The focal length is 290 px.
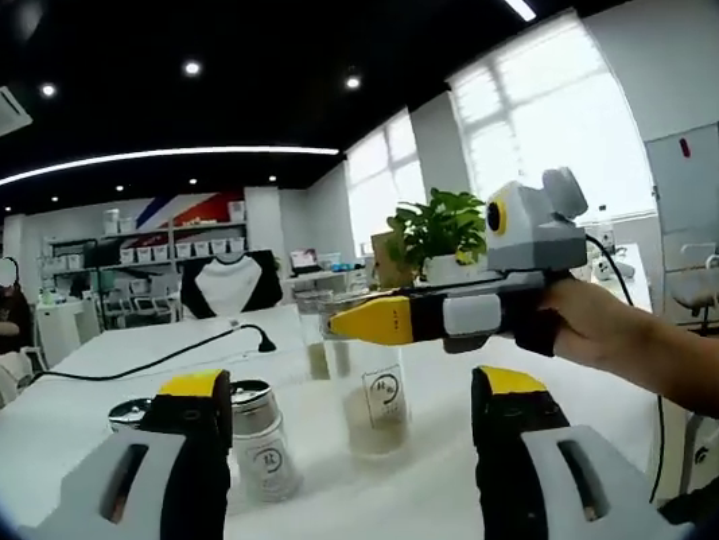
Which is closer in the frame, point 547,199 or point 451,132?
point 547,199

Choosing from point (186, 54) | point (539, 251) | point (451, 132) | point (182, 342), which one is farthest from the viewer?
point (451, 132)

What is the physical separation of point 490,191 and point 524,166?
1.430ft

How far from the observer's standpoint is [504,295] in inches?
5.67

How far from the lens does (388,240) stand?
108.4cm

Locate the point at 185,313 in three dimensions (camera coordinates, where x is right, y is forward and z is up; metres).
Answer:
(-0.758, 1.062, -0.202)

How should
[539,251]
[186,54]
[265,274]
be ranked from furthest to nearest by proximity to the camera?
[186,54]
[265,274]
[539,251]

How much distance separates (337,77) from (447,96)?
126.8cm

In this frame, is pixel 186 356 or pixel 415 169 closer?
pixel 186 356

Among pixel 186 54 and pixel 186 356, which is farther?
pixel 186 54

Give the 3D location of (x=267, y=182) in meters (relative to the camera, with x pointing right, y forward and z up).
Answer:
(-1.841, 5.245, 1.725)

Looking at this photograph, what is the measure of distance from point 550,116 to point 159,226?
233.36 inches

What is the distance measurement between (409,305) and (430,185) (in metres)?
3.09

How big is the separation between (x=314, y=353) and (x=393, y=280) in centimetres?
79.8

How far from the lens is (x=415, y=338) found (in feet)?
0.50

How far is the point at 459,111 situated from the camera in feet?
8.09

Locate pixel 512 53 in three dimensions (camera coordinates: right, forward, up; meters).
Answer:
(1.451, 1.761, 1.966)

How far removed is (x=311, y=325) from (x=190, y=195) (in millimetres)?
5520

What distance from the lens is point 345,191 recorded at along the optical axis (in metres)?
4.57

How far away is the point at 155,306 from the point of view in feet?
11.27

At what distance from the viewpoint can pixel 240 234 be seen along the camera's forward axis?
488.0cm

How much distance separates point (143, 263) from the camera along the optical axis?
12.736ft

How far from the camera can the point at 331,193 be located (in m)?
4.93
